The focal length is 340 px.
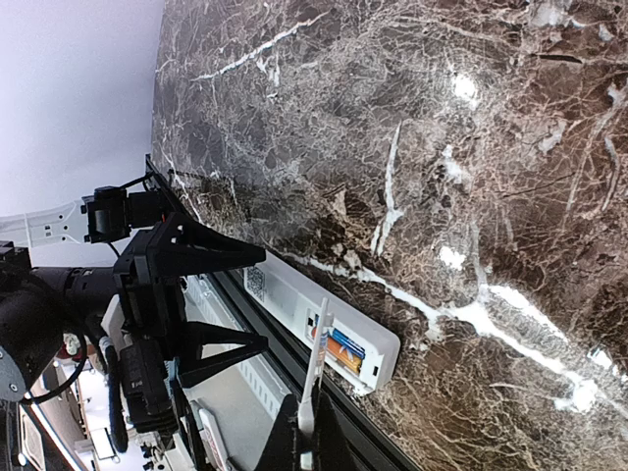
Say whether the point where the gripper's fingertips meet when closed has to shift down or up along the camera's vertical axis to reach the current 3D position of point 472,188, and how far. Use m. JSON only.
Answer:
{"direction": "up", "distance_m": 0.072}

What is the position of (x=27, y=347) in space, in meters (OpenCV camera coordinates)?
(-0.171, 0.069, 0.151)

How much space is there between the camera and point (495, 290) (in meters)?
0.128

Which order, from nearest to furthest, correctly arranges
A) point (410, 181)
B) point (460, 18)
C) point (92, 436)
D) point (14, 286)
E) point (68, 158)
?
point (460, 18)
point (410, 181)
point (14, 286)
point (68, 158)
point (92, 436)

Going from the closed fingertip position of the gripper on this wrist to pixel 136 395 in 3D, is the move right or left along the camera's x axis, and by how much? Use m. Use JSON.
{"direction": "left", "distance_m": 0.085}

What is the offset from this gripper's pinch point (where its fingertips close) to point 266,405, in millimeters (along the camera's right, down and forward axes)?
(-41, 130, 234)

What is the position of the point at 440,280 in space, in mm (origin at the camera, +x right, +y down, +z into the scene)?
(65, 21, 151)

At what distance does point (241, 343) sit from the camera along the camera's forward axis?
0.273 metres

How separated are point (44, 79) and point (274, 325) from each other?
2.182 ft

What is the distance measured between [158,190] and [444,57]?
525 mm

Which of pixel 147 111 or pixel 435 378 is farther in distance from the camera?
pixel 147 111

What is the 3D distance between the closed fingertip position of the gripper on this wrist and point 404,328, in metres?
0.096

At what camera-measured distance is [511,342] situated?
12.2 cm

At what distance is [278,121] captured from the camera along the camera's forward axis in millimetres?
245

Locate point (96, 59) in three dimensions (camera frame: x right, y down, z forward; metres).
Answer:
(-0.423, -0.359, 0.527)

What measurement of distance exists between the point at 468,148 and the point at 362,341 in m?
0.112

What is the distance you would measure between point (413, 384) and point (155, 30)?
2.407ft

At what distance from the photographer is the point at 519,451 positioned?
116mm

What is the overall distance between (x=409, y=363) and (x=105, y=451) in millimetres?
3700

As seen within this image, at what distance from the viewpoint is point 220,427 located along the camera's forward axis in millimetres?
510

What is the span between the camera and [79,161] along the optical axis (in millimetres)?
600

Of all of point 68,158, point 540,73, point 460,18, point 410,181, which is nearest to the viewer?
point 540,73

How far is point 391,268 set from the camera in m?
0.177

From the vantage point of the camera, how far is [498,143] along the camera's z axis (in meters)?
0.118

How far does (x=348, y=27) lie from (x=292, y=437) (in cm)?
20.1

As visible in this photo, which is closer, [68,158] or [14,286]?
[14,286]

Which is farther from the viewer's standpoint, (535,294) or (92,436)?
(92,436)
